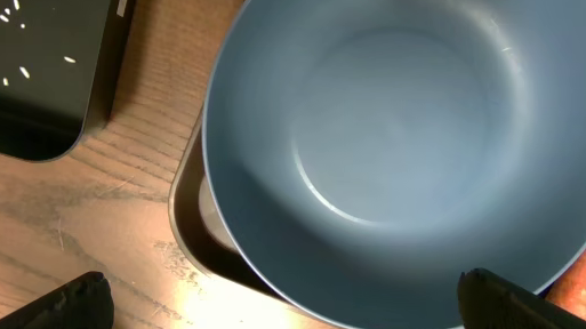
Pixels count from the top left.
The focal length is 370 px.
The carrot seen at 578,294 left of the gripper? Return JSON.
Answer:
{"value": false}
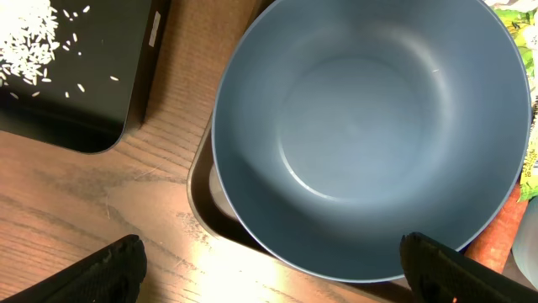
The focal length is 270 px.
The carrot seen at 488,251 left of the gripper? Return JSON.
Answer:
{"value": false}
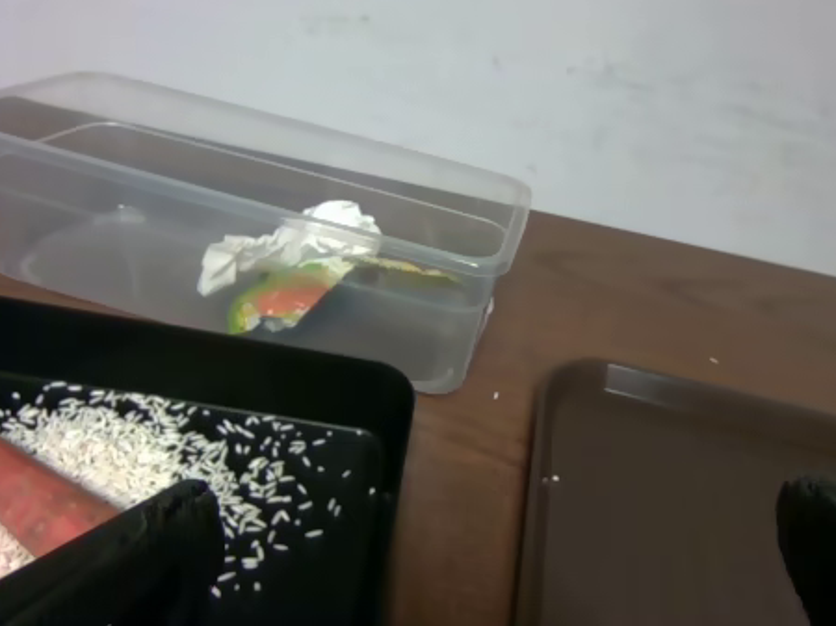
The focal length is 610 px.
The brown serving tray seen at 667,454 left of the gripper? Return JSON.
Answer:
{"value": false}
